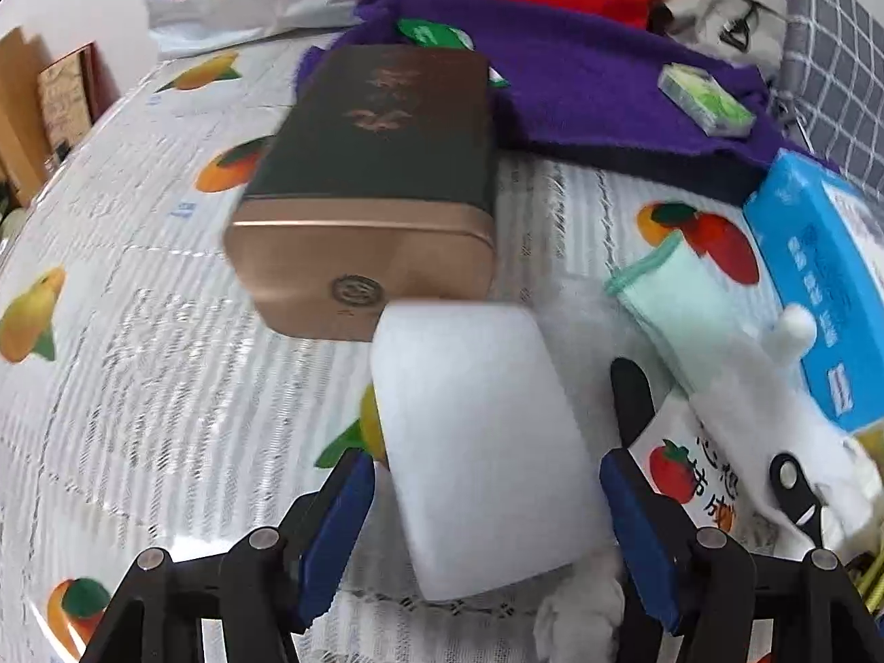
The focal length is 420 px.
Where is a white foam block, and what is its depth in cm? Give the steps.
Location: (495, 478)
Edges: (388, 458), (573, 417)
Size in pixels = sqrt((573 - 388)^2 + (458 - 417)^2) = 189 px
True size ≈ 5.1 cm
Depth = focal length * true size / size in pixels = 420 * 5.1 / 189 = 11.3 cm
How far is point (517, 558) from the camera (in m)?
0.097
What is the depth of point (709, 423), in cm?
14.3
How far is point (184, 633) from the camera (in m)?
0.051
